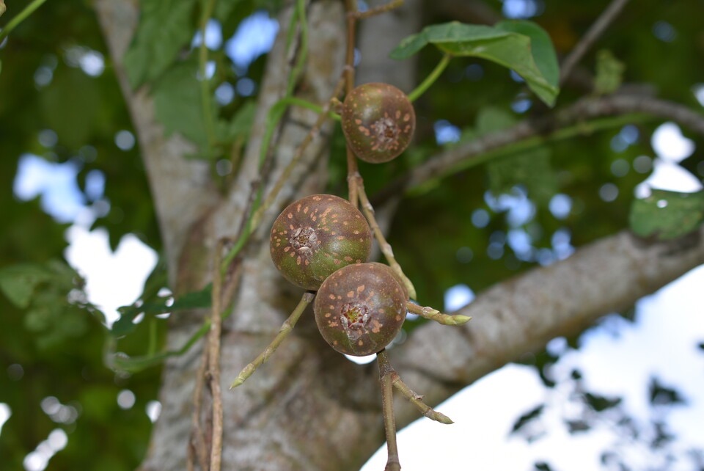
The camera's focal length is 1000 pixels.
Q: So how long's the thin branch near [381, 238]? Measure in meters.
A: About 0.043 m.
Q: How long would a straight line from the thin branch near [381, 238] to the fruit stalk near [275, 341] be? Measure in meters.
A: About 0.055 m.
Q: Looking at the ripening fig near [318, 239], how wide is it? Measure in meters.
A: About 0.031 m.
Q: Say which is nearer to the lens: the green leaf near [494, 50] or the fruit stalk near [275, 341].
A: The fruit stalk.
